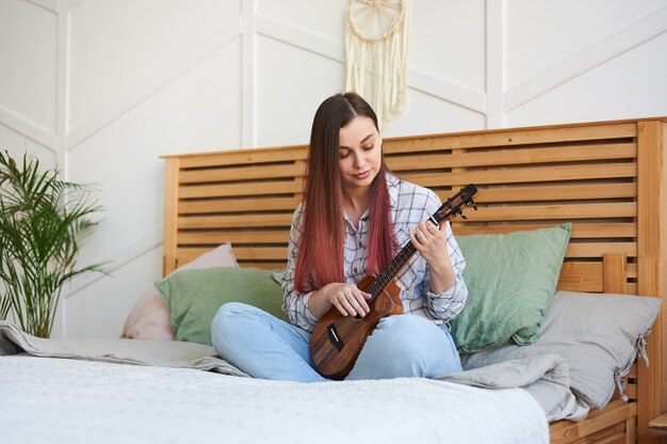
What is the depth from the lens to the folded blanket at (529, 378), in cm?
210.0
